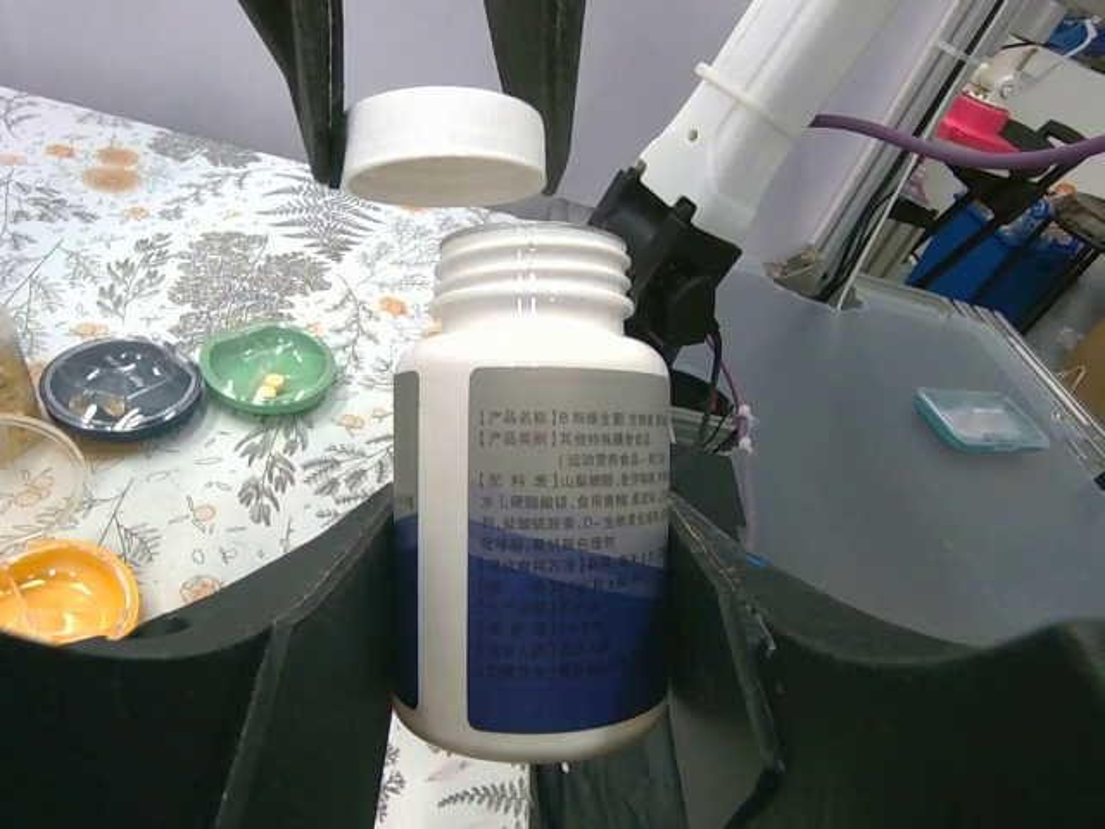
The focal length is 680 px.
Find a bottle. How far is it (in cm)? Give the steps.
Pixel: (536, 436)
Endpoints: (531, 223), (531, 760)
Size in pixels = 760 - 223 = 537 px
Real size ~ 8.3 cm
Depth = focal length * real size / size in pixels = 680 * 8.3 / 537 = 10.5 cm
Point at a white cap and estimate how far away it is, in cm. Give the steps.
Pixel: (423, 145)
Endpoints: (346, 146), (543, 146)
Size in pixels = 543 - 346 = 197 px
Real size ~ 3.5 cm
Depth = focal length * real size / size in pixels = 680 * 3.5 / 197 = 12.1 cm
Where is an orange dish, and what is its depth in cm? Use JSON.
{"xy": [66, 591], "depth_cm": 27.7}
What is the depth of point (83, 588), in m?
0.28
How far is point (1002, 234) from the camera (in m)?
2.06
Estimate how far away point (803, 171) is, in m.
0.68
